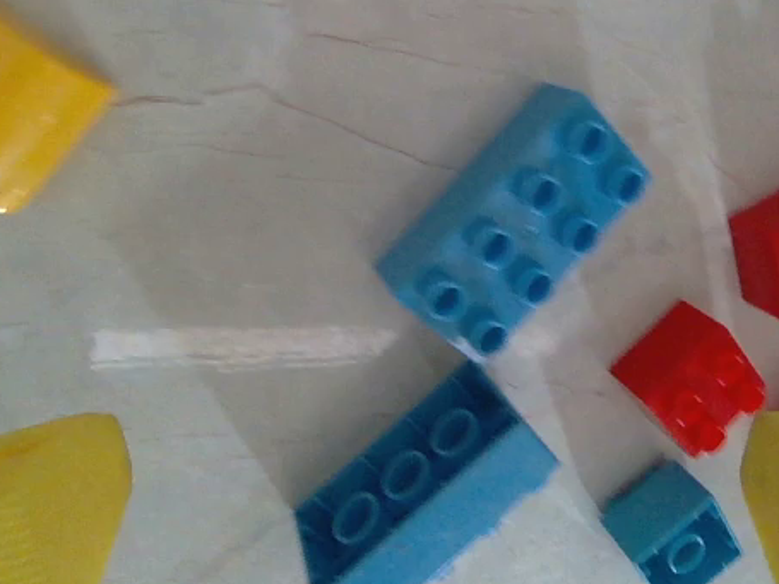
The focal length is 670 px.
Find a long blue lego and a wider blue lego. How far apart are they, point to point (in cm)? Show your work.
Long blue lego: at (422, 482), depth ≈ 16.2 cm
Wider blue lego: at (517, 221), depth ≈ 15.5 cm
Gap across the image ≈ 6.7 cm
Depth gap = 16.2 − 15.5 = 0.7 cm
Distance = √(gap across the image² + depth gap²) = √(6.7² + 0.7²) = 6.7 cm
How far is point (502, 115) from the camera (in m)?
0.17
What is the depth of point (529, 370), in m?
0.19
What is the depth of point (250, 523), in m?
0.17
